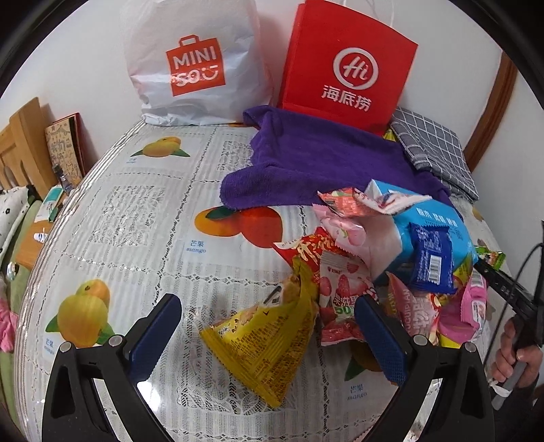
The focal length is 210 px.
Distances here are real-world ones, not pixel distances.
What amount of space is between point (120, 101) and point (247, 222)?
519 mm

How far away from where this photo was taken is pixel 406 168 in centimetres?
33.5

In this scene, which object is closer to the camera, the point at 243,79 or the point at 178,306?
the point at 178,306

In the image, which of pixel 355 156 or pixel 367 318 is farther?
pixel 355 156

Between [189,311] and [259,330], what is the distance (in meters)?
0.07

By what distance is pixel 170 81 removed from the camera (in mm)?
243

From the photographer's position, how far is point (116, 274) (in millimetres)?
142

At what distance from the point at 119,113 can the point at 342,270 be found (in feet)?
2.04

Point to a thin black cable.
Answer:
(528, 257)

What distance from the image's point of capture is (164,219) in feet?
0.60

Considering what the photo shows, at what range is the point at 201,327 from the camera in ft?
0.44

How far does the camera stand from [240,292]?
0.15 metres

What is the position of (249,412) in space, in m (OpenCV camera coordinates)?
(-0.012, 0.115, 0.100)

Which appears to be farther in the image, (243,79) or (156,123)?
(156,123)

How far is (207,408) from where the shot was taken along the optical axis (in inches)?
3.84

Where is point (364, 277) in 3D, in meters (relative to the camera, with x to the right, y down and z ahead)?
(0.080, 0.034, 0.157)

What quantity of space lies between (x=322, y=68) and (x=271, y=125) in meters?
0.15

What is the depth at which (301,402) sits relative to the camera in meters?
0.11
